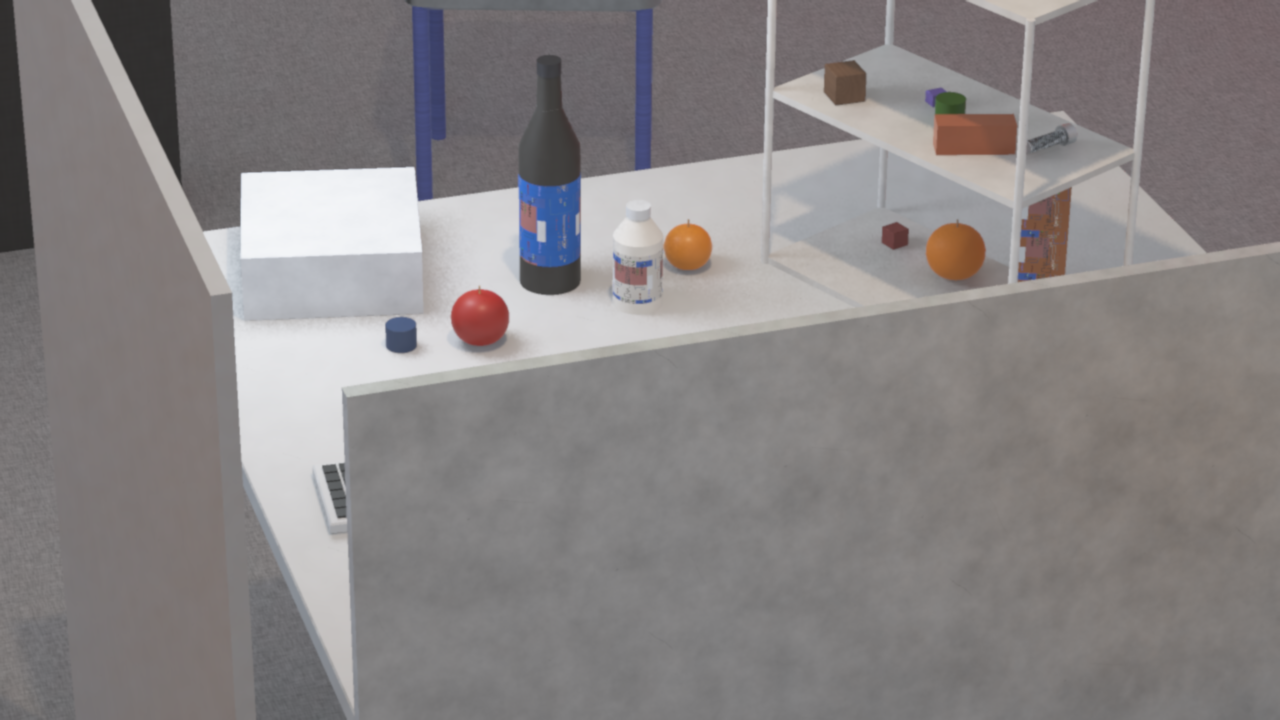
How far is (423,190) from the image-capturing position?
240.15 inches

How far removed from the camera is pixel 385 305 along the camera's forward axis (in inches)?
168.19

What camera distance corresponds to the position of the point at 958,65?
6.779 metres

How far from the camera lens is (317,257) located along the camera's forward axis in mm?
4231

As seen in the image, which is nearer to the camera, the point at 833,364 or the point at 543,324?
the point at 833,364

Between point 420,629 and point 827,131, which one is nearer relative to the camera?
point 420,629

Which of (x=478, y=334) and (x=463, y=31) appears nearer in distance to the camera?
(x=478, y=334)

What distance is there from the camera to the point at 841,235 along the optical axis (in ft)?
14.611

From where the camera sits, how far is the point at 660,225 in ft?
14.743

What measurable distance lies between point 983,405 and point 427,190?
2686 mm

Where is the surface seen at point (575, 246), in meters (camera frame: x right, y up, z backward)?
(-0.079, 0.140, -4.313)

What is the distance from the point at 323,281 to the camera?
424.8 centimetres

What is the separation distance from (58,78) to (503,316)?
605mm

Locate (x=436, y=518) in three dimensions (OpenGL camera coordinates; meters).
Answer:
(-0.197, -0.153, -3.388)

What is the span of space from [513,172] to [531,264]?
206.0 centimetres

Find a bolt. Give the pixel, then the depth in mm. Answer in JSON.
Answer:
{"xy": [1053, 138], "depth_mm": 4139}

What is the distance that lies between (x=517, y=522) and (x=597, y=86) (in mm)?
3332

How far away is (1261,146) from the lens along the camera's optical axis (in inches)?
255.05
